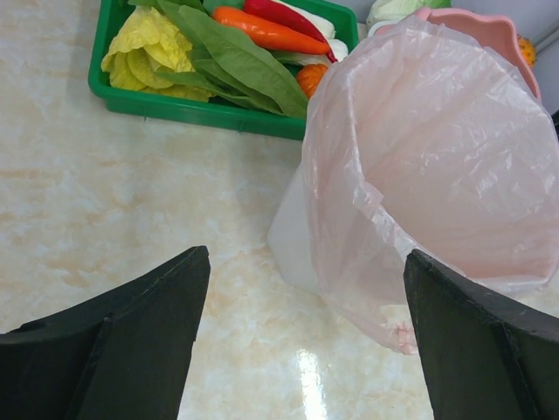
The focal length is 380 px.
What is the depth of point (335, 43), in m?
0.59
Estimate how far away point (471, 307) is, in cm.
8.9
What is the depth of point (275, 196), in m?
0.54
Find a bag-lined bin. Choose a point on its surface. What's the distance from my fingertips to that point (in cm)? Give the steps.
Where the fingertips would meet: pixel (303, 259), depth ≈ 14.9 cm
Bag-lined bin: pixel (442, 149), depth ≈ 37.9 cm
Ahead = object depth - fingertip depth = 37.9 - 14.9 = 23.0 cm
Right of the fingertips ≈ 14.0 cm
Down from the fingertips ≈ -8.1 cm
Straight-line distance = √(ahead² + right² + down²) = √(23.0² + 14.0² + (-8.1)²) = 28.1 cm
